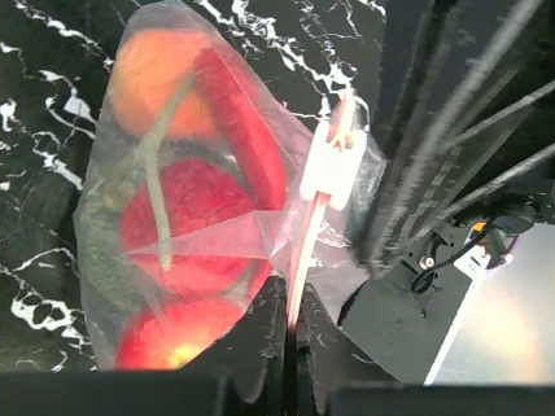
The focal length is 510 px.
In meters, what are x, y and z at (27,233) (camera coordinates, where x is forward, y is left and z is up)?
(0.382, 0.185, -0.019)

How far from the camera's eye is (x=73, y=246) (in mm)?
394

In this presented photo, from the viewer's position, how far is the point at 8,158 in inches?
15.03

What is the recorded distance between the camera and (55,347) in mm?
383

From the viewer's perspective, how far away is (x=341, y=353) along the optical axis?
3.68 inches

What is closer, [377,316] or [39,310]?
[39,310]

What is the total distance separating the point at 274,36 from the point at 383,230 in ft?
1.273

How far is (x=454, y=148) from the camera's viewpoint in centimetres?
12.4

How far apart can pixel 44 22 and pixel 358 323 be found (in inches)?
14.72

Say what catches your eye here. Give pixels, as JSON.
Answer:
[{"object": "white slider", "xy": [332, 166]}]

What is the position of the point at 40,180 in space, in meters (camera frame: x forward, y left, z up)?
(0.389, 0.178, 0.020)

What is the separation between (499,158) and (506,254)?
472mm

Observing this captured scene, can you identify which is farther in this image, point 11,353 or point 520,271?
point 520,271

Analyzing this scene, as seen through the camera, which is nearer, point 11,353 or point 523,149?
point 523,149

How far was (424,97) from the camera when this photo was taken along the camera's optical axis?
0.117m

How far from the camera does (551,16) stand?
127mm

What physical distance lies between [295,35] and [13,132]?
260 millimetres

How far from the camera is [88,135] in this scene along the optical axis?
1.328 ft
